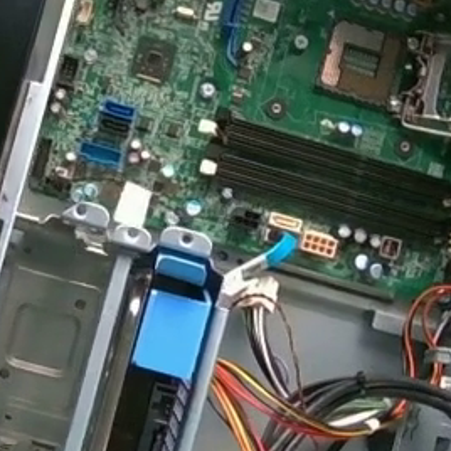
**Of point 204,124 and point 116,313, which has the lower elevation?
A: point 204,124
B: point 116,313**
A

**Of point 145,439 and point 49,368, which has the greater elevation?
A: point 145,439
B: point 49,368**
A

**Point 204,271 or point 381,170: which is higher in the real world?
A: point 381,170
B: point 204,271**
B

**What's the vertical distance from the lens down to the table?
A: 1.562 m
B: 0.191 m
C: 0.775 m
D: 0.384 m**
D

